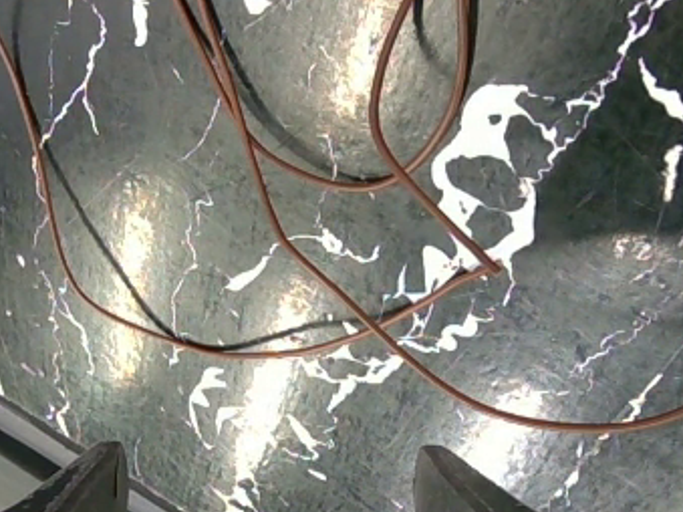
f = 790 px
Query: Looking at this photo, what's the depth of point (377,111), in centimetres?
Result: Estimated at 17.5 centimetres.
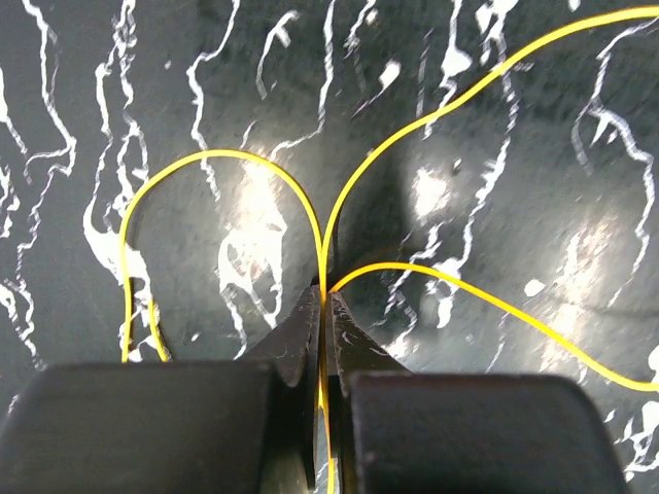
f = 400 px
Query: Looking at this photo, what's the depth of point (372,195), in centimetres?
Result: Estimated at 14.2 centimetres.
